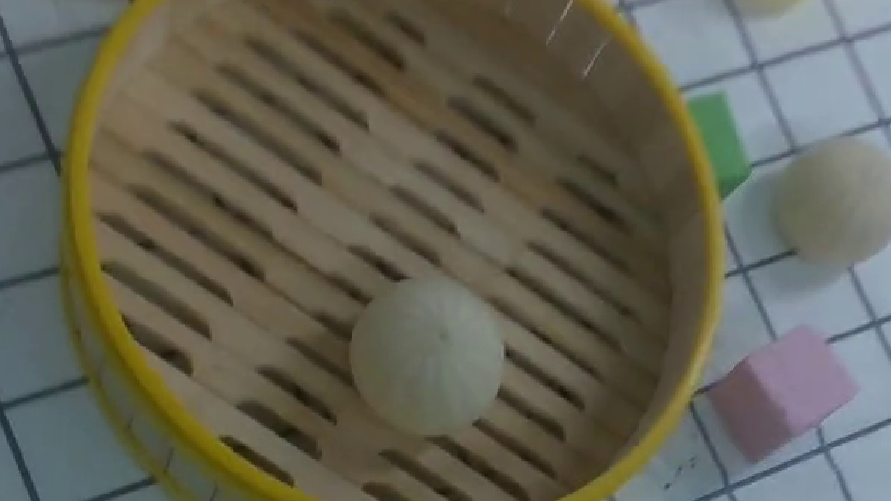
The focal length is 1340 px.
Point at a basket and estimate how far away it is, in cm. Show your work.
Pixel: (173, 465)
Opposite edges: (61, 244), (726, 244)
Apparent span = 726 - 61 = 665 px
True span: about 22.6 cm
Depth = focal length * true span / apparent span = 1340 * 22.6 / 665 = 45.5 cm
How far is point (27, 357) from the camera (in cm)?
46.5
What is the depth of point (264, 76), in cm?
48.9
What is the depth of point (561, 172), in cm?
51.3
